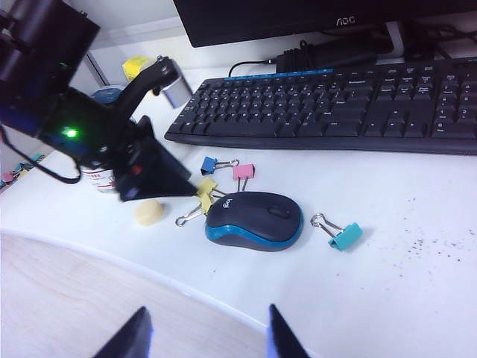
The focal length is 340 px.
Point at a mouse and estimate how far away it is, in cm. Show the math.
Position in the image: (255, 220)
Opposite edges: (205, 215), (302, 225)
Size in the image = sqrt((302 - 205)^2 + (225 - 215)^2) = 98 px
True size ≈ 9.5 cm
Distance from the camera = focal length * true size / size in the image = 340 * 9.5 / 98 = 33.0 cm
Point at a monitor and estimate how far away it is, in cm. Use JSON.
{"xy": [298, 19], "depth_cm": 45.3}
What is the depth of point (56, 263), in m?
0.49
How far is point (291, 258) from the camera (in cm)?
30.0
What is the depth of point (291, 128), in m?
0.41
